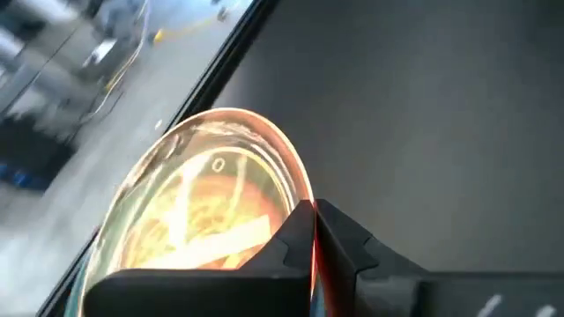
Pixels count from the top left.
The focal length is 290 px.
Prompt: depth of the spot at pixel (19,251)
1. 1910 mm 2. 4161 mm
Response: 1

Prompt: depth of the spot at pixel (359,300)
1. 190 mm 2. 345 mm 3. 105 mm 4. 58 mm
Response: 4

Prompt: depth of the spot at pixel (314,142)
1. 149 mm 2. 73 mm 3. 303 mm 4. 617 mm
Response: 3

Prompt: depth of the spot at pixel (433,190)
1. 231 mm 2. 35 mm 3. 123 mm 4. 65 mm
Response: 1

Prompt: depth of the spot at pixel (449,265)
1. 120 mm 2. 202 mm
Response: 2

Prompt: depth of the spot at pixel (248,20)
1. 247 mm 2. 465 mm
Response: 2

